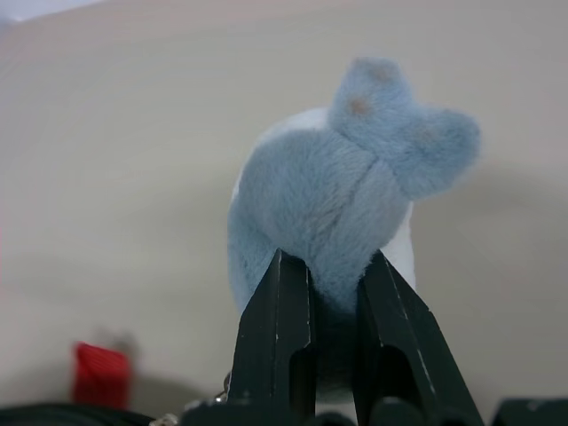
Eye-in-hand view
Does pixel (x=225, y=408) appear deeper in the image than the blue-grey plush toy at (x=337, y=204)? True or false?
False.
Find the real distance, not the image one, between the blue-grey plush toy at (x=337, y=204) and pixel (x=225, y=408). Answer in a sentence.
The distance from the blue-grey plush toy at (x=337, y=204) to pixel (x=225, y=408) is 41 millimetres.
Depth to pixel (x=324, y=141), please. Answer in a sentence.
The depth of pixel (x=324, y=141) is 76 millimetres.
